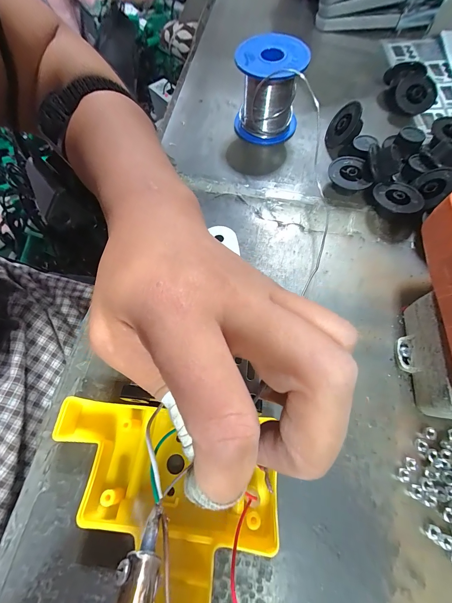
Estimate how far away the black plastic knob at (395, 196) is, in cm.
22.2
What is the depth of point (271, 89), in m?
0.217
